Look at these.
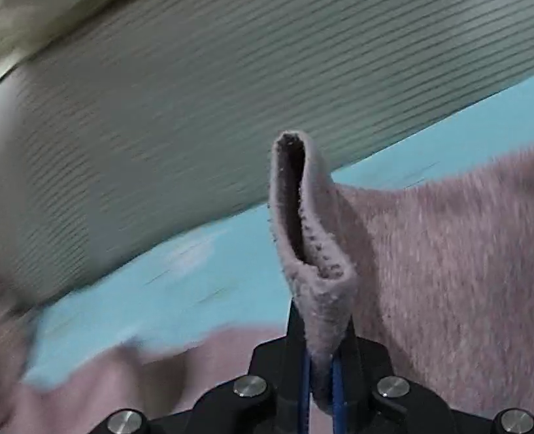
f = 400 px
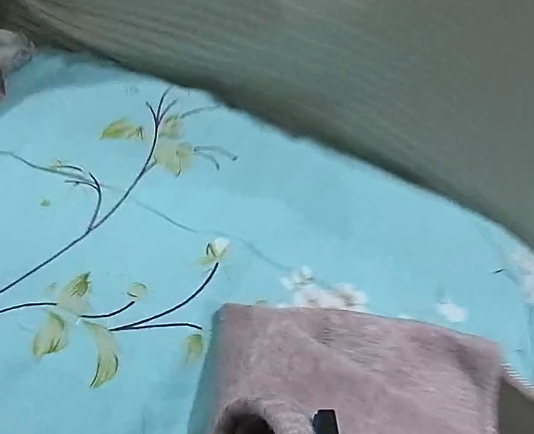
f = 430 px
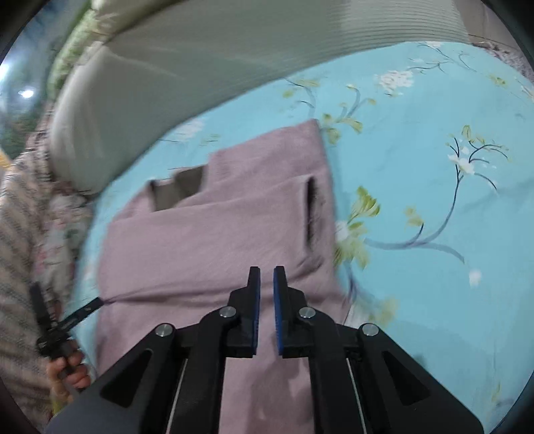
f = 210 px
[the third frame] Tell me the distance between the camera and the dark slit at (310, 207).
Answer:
Somewhere near 18.5 cm.
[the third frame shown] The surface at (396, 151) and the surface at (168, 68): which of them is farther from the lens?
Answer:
Looks like the surface at (168, 68).
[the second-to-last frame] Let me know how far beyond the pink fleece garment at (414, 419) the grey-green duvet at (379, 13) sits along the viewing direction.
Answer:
Close to 9.7 cm.
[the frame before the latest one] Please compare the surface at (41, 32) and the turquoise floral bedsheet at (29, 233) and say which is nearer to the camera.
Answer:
The turquoise floral bedsheet at (29, 233) is in front.
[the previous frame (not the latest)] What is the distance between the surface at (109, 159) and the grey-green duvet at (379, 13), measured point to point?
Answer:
Roughly 21.5 cm.
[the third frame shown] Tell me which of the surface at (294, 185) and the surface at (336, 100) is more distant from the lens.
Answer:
I think the surface at (336, 100).
